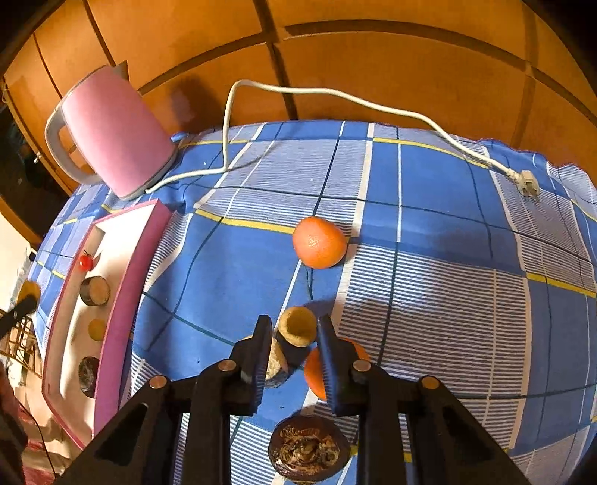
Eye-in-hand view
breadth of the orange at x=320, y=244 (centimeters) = 3.5
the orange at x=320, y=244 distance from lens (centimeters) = 15.6
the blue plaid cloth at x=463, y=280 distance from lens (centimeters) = 14.6
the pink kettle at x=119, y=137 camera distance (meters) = 0.228
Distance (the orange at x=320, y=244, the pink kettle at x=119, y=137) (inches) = 13.1
